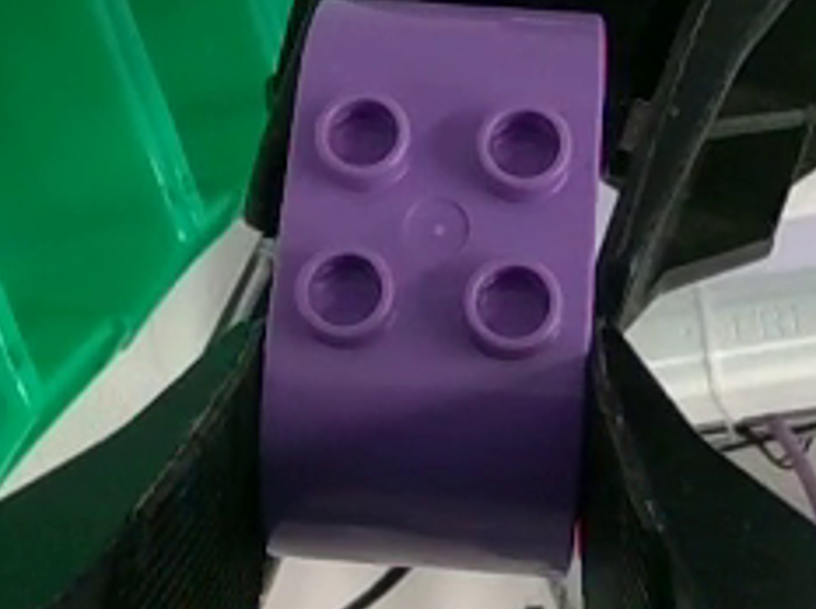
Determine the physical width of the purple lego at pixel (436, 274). approximately 3.1 centimeters
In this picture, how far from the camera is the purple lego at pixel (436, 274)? approximately 12.9 centimeters
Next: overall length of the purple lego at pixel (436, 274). approximately 5.6 centimeters
